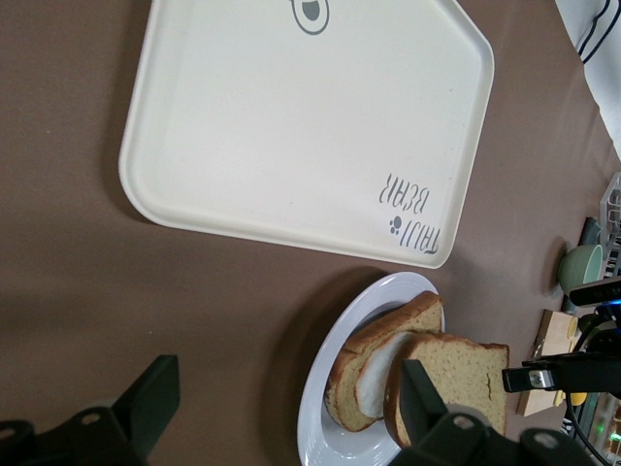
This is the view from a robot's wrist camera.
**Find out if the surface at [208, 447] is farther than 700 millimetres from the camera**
nope

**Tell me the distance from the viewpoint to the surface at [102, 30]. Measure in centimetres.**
19.0 centimetres

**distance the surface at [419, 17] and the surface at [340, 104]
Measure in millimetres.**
132 millimetres

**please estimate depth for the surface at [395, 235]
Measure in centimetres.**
38.7 centimetres

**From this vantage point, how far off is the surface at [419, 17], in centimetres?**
34.8 centimetres

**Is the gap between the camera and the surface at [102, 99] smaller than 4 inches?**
nope

